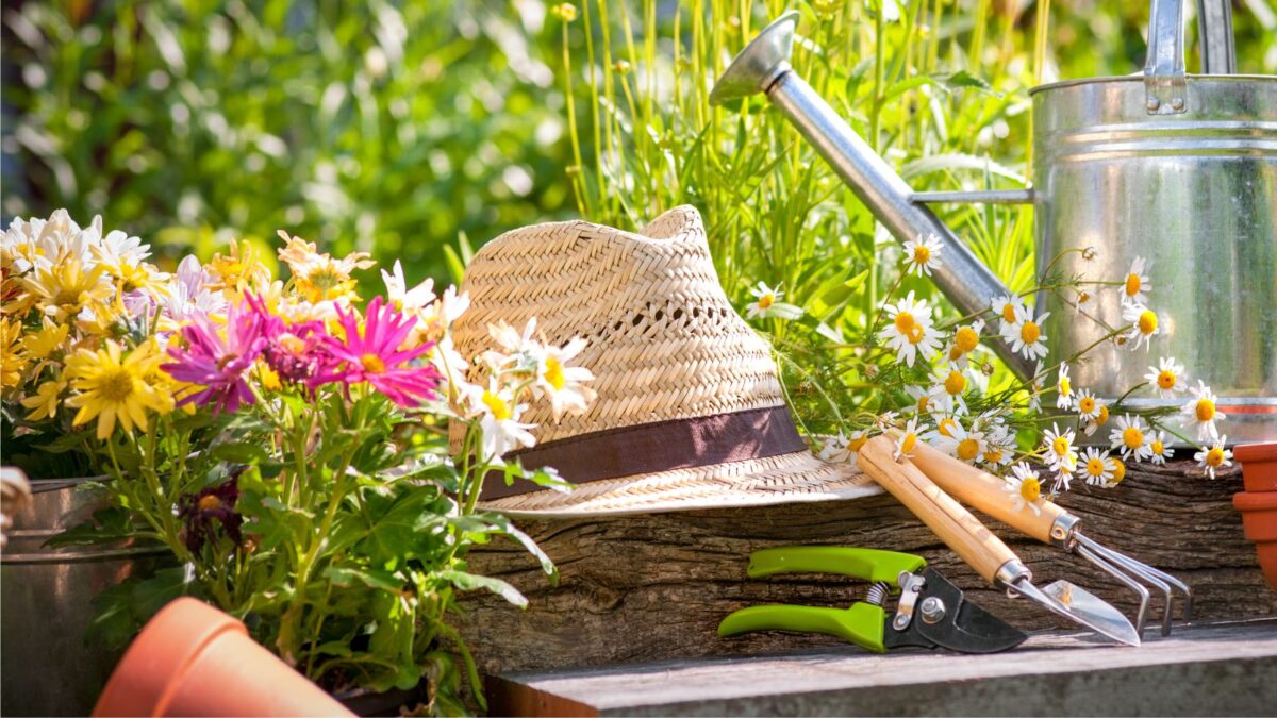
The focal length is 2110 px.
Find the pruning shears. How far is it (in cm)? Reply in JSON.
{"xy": [868, 617], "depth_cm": 132.0}
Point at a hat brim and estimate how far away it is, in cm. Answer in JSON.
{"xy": [697, 489], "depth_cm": 133.6}
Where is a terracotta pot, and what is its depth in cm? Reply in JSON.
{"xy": [205, 672], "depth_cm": 110.8}
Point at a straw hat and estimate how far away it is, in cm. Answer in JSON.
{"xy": [645, 376], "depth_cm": 135.6}
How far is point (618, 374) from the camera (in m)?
1.354
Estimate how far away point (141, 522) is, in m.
1.274
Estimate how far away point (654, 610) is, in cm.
139.5
